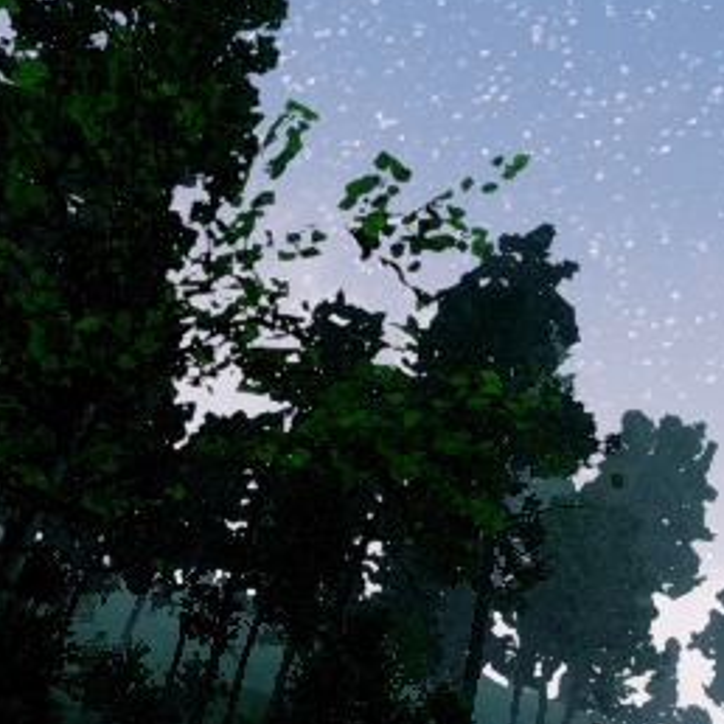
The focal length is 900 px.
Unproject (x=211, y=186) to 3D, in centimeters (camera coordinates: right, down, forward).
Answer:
(-897, -1038, 5186)

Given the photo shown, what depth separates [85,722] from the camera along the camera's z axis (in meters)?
67.0

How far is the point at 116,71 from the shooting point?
10880 millimetres

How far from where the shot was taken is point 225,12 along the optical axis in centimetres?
5181

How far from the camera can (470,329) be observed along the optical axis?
72369 mm

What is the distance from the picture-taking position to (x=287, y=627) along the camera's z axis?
63475 millimetres

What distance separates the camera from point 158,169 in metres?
13.9

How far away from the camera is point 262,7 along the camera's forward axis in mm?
53640

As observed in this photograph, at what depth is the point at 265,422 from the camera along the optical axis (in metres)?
67.2

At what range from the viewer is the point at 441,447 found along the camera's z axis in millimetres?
11601
